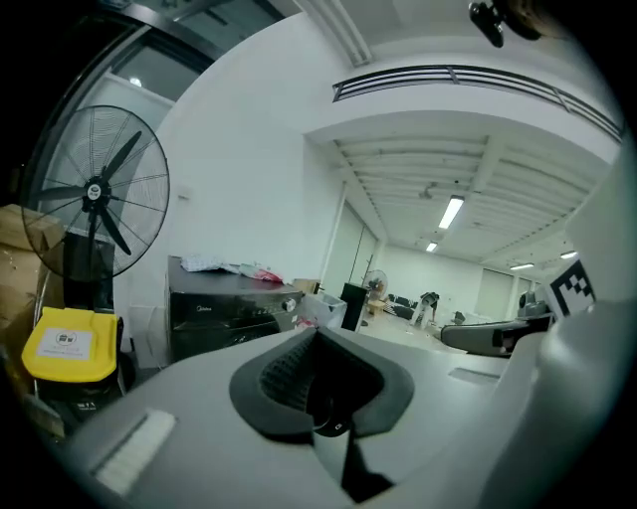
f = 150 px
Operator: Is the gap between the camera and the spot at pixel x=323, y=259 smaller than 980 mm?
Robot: No
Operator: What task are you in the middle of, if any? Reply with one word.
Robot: Unclear
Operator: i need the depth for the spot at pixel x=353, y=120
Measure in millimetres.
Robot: About 1109 mm
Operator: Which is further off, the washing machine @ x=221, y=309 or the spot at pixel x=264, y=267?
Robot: The spot at pixel x=264, y=267
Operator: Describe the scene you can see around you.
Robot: I'm looking through a round, wide-angle view of a large indoor space with white walls and ceiling lights. On the left are a big black fan, a bin with a yellow lid and a dark appliance with things piled on top. A pale surface with a dark, cup-shaped piece in it fills the foreground, and the room stretches away on the right.
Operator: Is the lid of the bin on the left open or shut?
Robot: It's shut
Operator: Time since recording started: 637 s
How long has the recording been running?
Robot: 637 seconds
